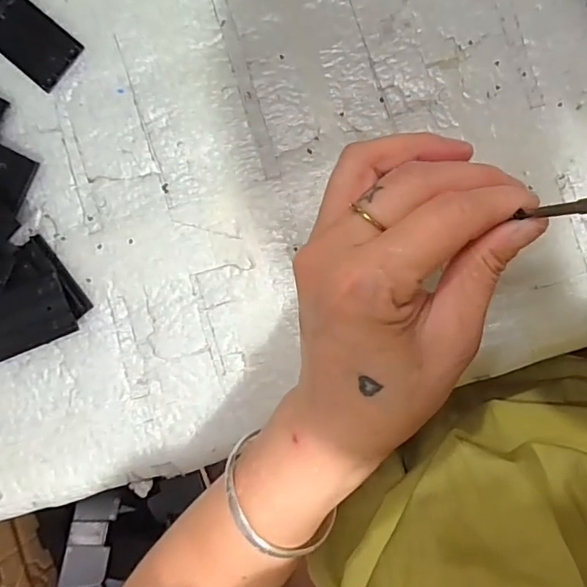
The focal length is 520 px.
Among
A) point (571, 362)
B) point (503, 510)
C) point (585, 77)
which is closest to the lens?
point (503, 510)

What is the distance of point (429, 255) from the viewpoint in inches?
6.21

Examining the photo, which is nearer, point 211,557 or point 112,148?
point 211,557

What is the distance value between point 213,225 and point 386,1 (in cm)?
16.4

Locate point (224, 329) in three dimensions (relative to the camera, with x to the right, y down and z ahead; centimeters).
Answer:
(-3.7, 2.0, 31.2)

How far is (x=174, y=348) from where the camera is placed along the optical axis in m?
0.32

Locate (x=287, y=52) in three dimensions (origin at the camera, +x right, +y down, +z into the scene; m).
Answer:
(-0.002, -0.142, 0.296)

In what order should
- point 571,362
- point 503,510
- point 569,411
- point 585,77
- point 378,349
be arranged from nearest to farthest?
1. point 378,349
2. point 503,510
3. point 585,77
4. point 569,411
5. point 571,362

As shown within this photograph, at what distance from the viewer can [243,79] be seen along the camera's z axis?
30.2 cm

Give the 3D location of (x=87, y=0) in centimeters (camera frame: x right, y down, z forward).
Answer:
(-12.1, -17.7, 31.9)

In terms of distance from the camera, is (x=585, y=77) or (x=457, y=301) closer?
(x=457, y=301)

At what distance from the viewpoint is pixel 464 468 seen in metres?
0.27

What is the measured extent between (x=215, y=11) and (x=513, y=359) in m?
0.27

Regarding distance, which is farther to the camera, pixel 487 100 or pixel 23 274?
pixel 23 274

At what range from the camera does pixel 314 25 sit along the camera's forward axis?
0.29 meters

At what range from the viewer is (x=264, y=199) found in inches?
11.96

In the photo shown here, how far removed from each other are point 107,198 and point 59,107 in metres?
0.06

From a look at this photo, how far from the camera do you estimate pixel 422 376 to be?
0.17m

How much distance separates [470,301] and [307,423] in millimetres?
78

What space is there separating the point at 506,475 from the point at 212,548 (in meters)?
0.14

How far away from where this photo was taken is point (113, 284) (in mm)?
324

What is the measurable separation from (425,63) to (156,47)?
6.32 inches

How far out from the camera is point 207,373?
12.34 inches
